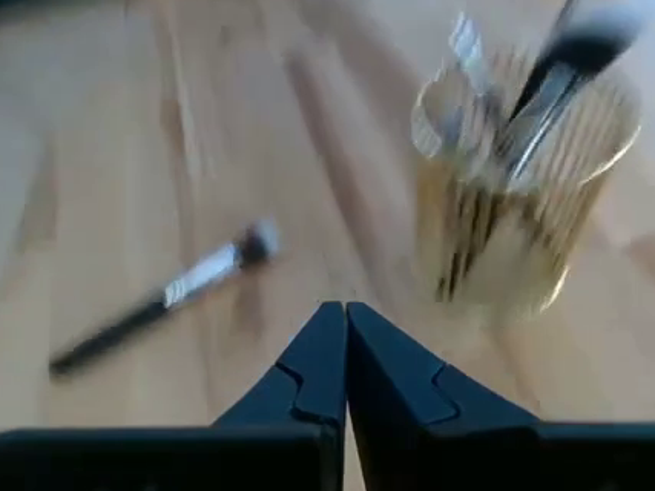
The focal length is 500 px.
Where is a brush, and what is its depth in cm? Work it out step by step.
Location: (255, 247)
Opposite edges: (60, 375), (277, 231)
Apparent size = √((277 - 60)² + (375 - 231)²) = 260 px
Real size ≈ 14.5 cm
Depth = focal length · real size / apparent size = 500 · 14.5 / 260 = 27.9 cm
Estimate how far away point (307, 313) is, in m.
0.269
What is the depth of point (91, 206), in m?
0.348
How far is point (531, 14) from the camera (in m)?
0.400
